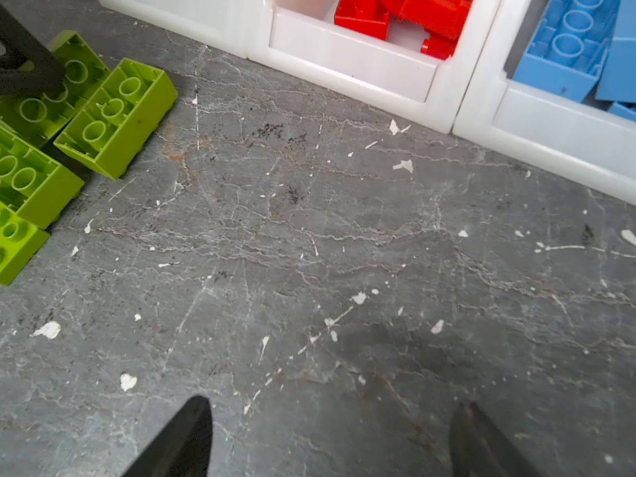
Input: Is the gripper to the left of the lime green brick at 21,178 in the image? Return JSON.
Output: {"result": false}
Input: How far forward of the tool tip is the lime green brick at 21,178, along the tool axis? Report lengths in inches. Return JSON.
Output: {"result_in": 4.9}
